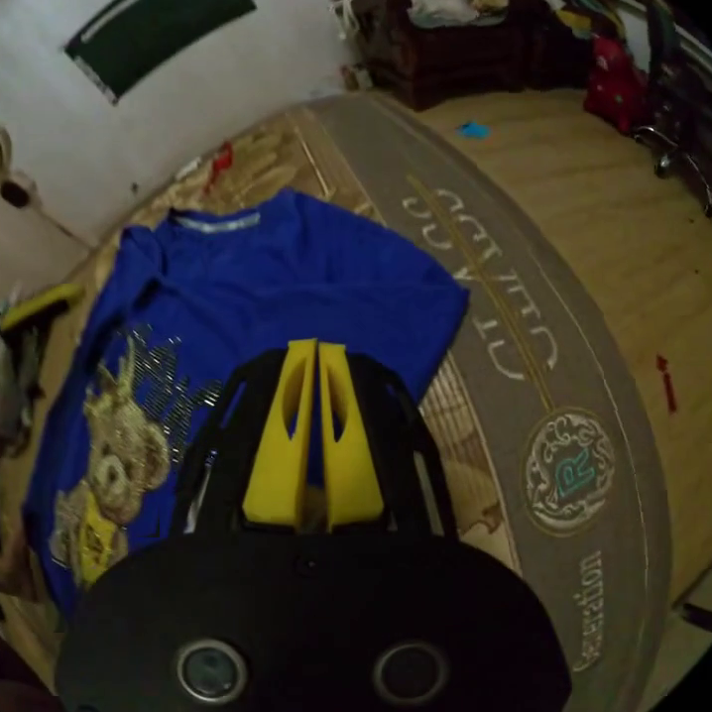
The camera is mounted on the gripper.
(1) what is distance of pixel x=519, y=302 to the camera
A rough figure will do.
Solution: 0.23 m
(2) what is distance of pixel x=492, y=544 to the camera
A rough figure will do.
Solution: 0.16 m
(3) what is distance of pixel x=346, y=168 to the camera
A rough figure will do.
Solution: 0.34 m
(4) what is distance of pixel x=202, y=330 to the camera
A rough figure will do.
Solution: 0.28 m
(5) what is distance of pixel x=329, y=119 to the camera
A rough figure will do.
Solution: 0.41 m
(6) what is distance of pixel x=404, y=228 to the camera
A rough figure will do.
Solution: 0.28 m
